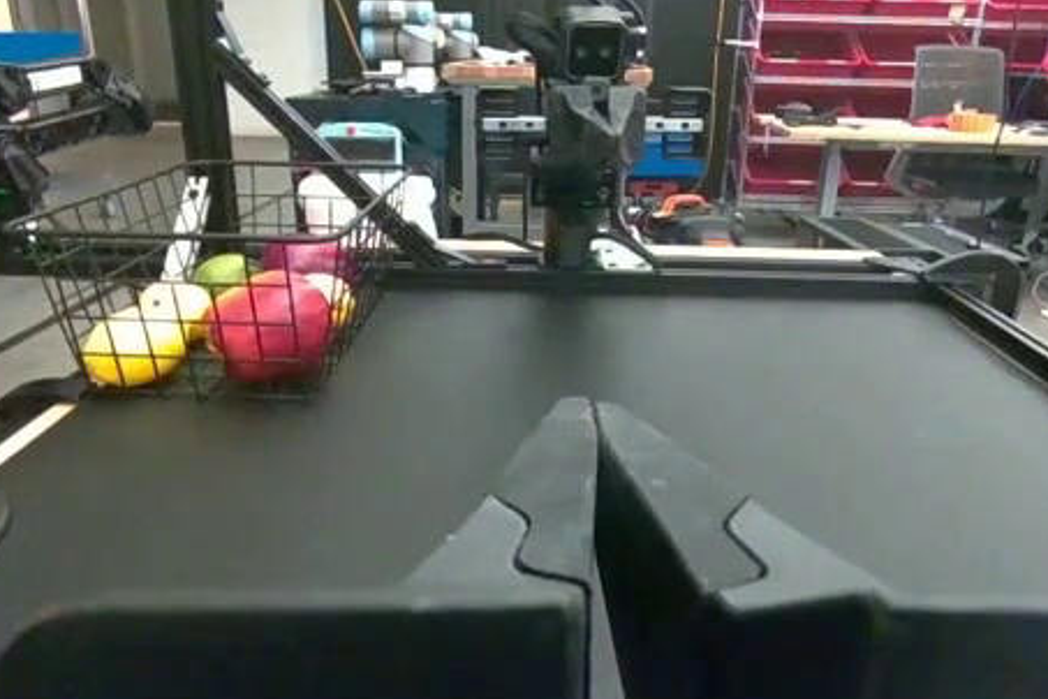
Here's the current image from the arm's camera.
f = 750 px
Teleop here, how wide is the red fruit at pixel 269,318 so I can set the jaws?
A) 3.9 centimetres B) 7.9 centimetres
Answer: B) 7.9 centimetres
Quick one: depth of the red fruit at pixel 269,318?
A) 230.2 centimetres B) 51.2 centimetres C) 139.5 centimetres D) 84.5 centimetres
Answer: B) 51.2 centimetres
